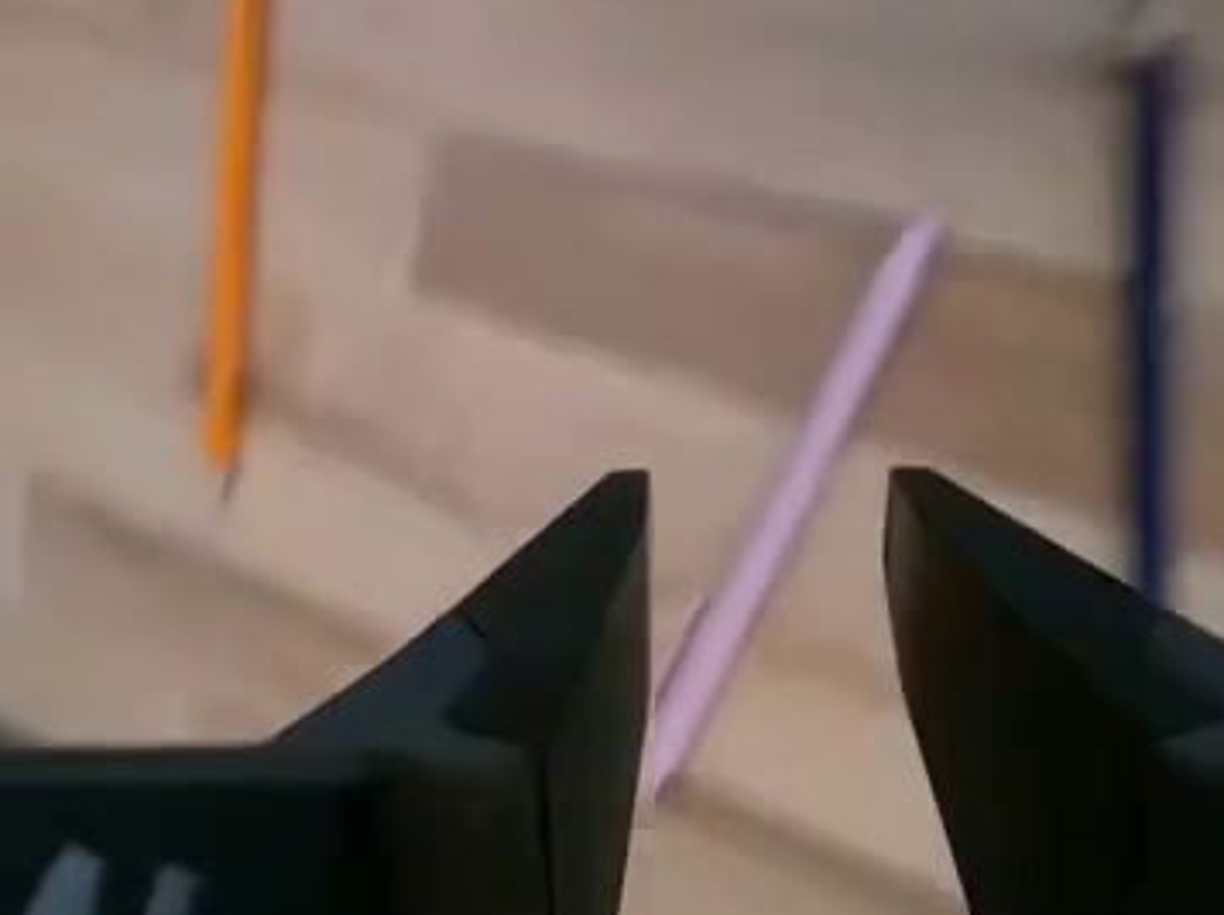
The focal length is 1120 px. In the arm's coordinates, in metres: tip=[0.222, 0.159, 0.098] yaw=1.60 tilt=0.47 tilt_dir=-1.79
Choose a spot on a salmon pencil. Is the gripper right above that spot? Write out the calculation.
Salmon pencil: pixel (807, 478)
Where the gripper would land: (1002, 288)
Gap right in the image: about -0.035 m
Gap up in the image: about -0.042 m
Image right, in the arm's axes = (cos(yaw), sin(yaw)) = (cos(1.60), sin(1.60)) = (-0.029, 1.000)
Image up, in the arm's axes = (-sin(yaw), cos(yaw)) = (-1.000, -0.029)
Move = gap right * image right + gap up * image up = -0.035 * (-0.029, 1.000) + (-0.042) * (-1.000, -0.029) = (0.043, -0.034) m
Target = tip + move = (0.222, 0.159) + (0.043, -0.034) = (0.265, 0.125) m
Length of the move = sqrt(0.043^2 + (-0.034)^2) = 0.055 m
Lined up (within 0.02 m)? 0.055 >= 0.02, so no
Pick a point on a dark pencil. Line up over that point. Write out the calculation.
Dark pencil: pixel (1146, 289)
Where the gripper would land: (1002, 288)
Gap right in the image: about 0.025 m
Gap up in the image: about 0.002 m
Image right, in the arm's axes = (cos(yaw), sin(yaw)) = (cos(1.60), sin(1.60)) = (-0.029, 1.000)
Image up, in the arm's axes = (-sin(yaw), cos(yaw)) = (-1.000, -0.029)
Move = gap right * image right + gap up * image up = 0.025 * (-0.029, 1.000) + 0.002 * (-1.000, -0.029) = (-0.003, 0.025) m
Target = tip + move = (0.222, 0.159) + (-0.003, 0.025) = (0.219, 0.184) m
Length of the move = sqrt((-0.003)^2 + 0.025^2) = 0.025 m
Already lined up (within 0.02 m)? 0.025 >= 0.02, so no
